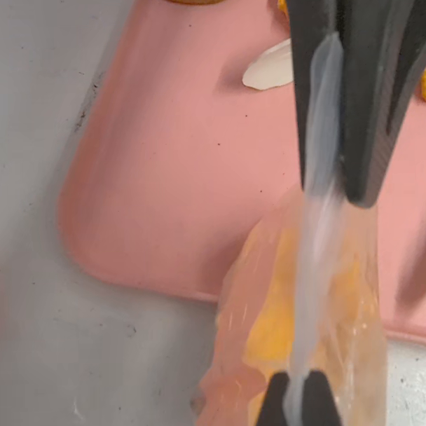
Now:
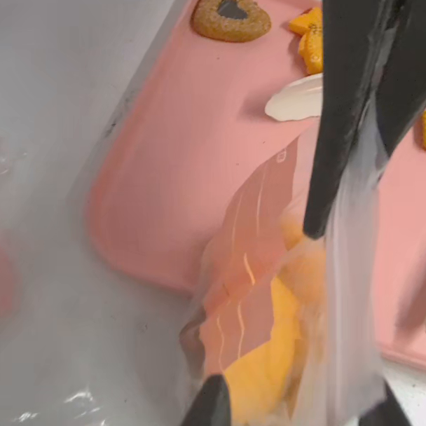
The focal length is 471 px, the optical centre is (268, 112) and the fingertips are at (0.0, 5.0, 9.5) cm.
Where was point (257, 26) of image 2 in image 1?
out of view
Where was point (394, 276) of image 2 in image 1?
[395, 247]
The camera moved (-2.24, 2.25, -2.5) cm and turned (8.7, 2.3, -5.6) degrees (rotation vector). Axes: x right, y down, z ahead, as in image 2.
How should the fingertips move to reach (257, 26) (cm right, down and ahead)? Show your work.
Match in image 1: out of view, so can't triangulate
Estimated depth ≈ 32.0 cm
Right of the camera ≈ -0.8 cm
Down from the camera ≈ -5.5 cm
Offset = (right, down, depth) - fingertips = (-0.8, -5.5, 32.0) - (0.0, 5.0, 9.5) = (-0.8, -10.5, 22.5) cm
Between the fingers? no
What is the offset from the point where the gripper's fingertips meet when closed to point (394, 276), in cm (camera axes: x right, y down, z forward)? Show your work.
Match in image 1: (395, 247)
Lens distortion: small
With the camera's turn undone = (395, 247) rotated by (-8.7, -2.3, 5.6) degrees = (364, 338)
Parallax in y = 338 - 276 = 62 px
Pixels from centre = 338 - 112 = 226 px
Depth = (focal length · move down - pixels from centre · move ahead) / parallax = (471 · 2.25 - 226 · (-2.5)) / 62 = (1059.75 - (-565)) / 62 = 1624.75 / 62 = 26.2 cm
Right of the camera ≈ 6.9 cm
Down from the camera ≈ 8.5 cm
Offset = (right, down, depth) - fingertips = (6.9, 8.5, 26.2) - (0.0, 5.0, 9.5) = (6.9, 3.5, 16.7) cm
Between the fingers? no
